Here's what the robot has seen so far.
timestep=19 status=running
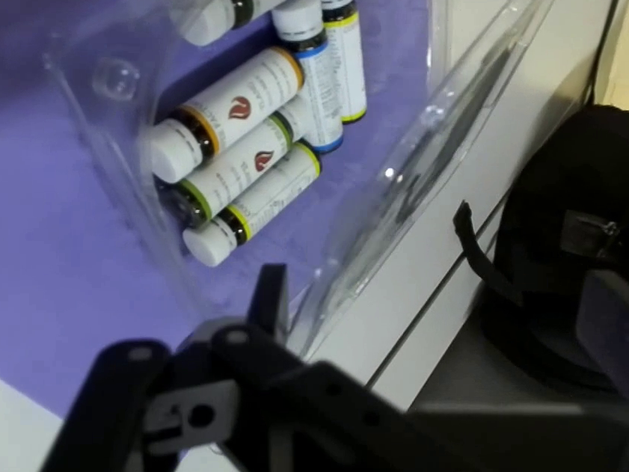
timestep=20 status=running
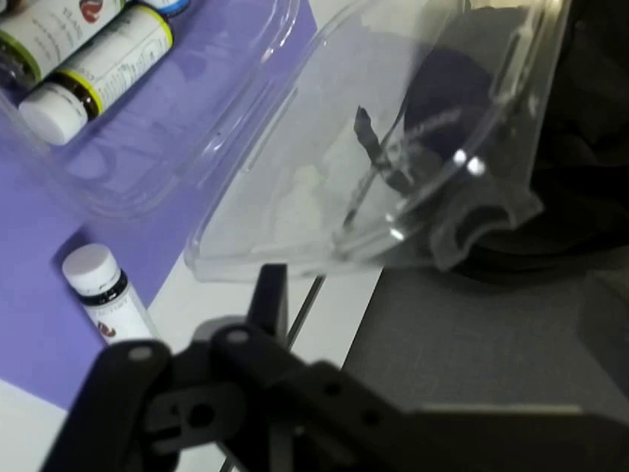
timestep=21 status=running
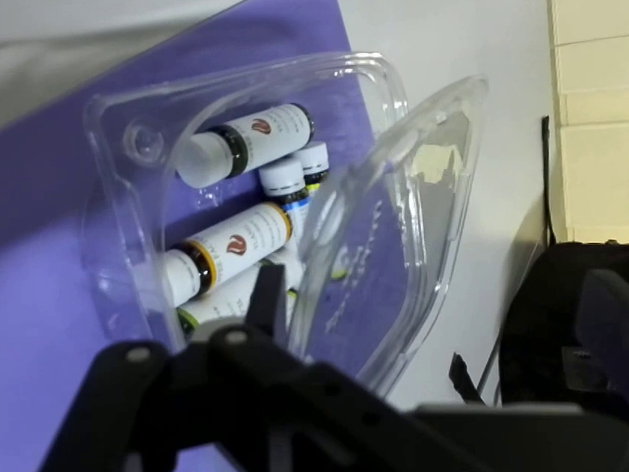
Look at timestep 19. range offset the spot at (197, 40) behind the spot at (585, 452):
12.1 cm
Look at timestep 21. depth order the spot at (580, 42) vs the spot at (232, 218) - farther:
the spot at (580, 42)
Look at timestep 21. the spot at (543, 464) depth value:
8.4 cm
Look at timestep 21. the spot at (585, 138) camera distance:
418.7 cm
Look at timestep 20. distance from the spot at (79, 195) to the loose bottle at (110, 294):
4.9 cm
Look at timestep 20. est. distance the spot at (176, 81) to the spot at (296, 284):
26.0 cm
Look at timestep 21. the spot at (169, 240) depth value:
23.7 cm
